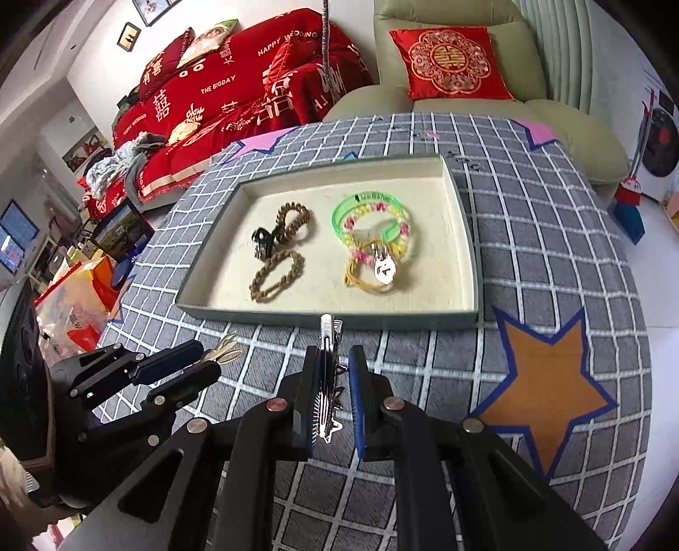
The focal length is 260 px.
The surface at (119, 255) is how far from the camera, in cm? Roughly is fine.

59 cm

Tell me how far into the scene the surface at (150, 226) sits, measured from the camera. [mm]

639 mm

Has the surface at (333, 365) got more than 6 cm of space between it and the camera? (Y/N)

Y

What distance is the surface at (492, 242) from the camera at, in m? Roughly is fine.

0.22 m

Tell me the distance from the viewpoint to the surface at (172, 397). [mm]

123 mm

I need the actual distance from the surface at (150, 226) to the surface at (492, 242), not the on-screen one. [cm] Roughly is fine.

84 cm

